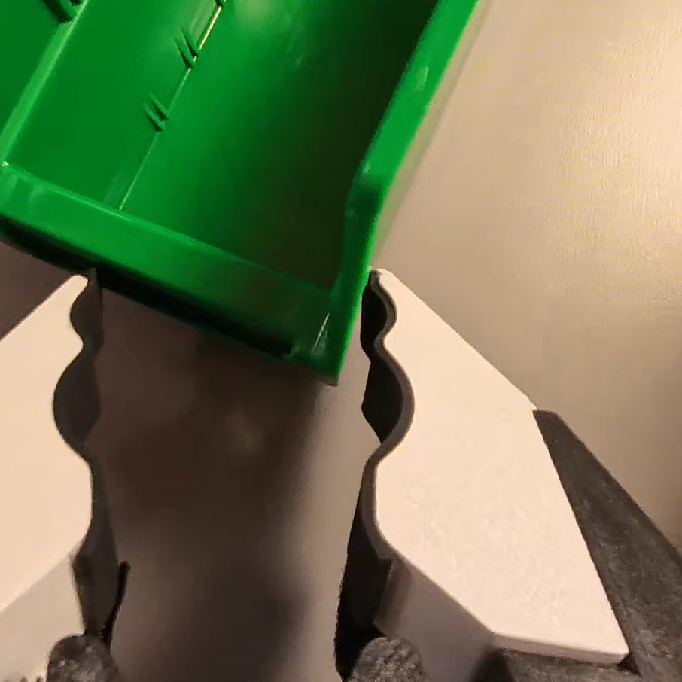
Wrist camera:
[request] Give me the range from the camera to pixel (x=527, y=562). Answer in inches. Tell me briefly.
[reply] In camera coordinates, pixel (x=527, y=562) has a depth of 3 in.
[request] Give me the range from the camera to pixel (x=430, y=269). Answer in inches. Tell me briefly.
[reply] In camera coordinates, pixel (x=430, y=269) has a depth of 7 in.
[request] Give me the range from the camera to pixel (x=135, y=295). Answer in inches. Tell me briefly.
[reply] In camera coordinates, pixel (x=135, y=295) has a depth of 6 in.
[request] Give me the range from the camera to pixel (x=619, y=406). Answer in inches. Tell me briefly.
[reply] In camera coordinates, pixel (x=619, y=406) has a depth of 6 in.
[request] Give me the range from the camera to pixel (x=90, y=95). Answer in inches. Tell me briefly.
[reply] In camera coordinates, pixel (x=90, y=95) has a depth of 6 in.
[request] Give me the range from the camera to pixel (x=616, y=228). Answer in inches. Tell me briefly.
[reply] In camera coordinates, pixel (x=616, y=228) has a depth of 7 in.
